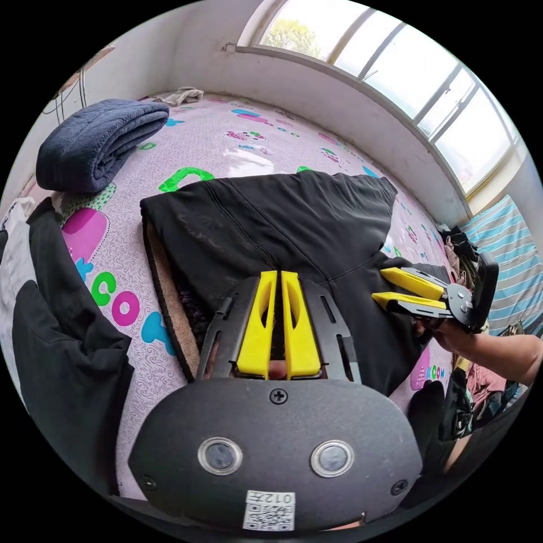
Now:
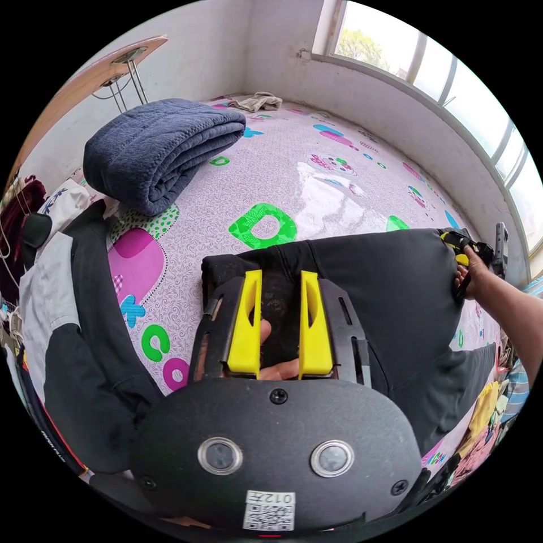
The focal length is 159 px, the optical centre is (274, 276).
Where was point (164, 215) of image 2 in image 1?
[104, 192]
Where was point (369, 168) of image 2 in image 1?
[281, 137]
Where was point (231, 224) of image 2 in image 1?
[160, 184]
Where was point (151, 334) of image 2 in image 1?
[100, 281]
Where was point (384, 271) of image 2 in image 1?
[292, 194]
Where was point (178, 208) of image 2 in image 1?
[115, 185]
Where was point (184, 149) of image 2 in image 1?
[121, 133]
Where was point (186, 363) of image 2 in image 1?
[131, 293]
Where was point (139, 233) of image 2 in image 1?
[84, 211]
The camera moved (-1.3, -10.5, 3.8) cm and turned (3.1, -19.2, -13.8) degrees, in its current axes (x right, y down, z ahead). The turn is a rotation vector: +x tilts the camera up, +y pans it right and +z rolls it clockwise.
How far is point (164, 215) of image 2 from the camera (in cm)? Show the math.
Same point in image 1: (104, 192)
Lens distortion: too large to triangulate
Estimated depth: about 22.7 cm
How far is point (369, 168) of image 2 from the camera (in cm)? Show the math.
Same point in image 1: (281, 137)
Lens distortion: too large to triangulate
Estimated depth: about 40.2 cm
